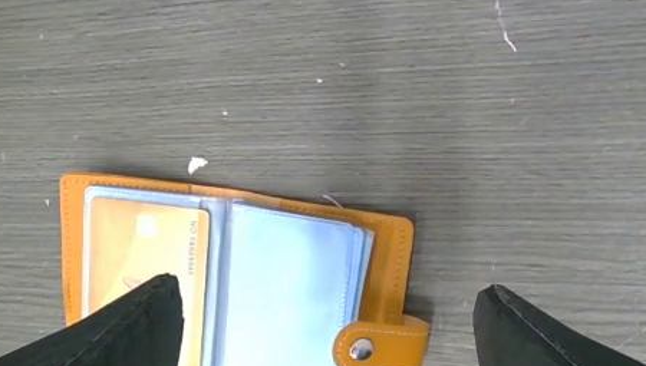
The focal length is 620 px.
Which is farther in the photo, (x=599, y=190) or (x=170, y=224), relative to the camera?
(x=170, y=224)

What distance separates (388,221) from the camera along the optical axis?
9.54 inches

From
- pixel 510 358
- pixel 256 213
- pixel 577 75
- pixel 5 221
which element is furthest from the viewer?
pixel 5 221

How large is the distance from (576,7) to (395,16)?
0.226 feet

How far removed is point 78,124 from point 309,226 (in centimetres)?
12.8

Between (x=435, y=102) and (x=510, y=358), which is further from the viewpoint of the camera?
(x=435, y=102)

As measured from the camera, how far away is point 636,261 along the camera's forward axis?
0.237m

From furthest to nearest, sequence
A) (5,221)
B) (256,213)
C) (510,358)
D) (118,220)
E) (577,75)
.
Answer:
1. (5,221)
2. (118,220)
3. (256,213)
4. (577,75)
5. (510,358)

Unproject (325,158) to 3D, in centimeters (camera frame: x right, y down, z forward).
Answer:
(0.1, -1.0, 26.7)

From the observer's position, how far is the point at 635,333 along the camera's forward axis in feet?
0.784

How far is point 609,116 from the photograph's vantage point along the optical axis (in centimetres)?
23.6

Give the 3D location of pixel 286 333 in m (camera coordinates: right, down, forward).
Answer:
(-0.015, 0.063, 0.257)

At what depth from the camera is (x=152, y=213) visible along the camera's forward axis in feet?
0.917

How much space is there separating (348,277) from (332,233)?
1.9 cm

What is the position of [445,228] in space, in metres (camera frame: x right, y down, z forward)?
(0.051, 0.019, 0.256)

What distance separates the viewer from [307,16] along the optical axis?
0.264 metres

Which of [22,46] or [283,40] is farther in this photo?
[22,46]

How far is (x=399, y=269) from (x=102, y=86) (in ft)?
0.528

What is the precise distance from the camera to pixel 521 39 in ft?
0.794

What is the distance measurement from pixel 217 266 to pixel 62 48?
0.418ft

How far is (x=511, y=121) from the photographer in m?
0.245

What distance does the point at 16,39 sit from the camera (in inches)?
11.95

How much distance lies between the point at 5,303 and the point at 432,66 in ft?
0.804
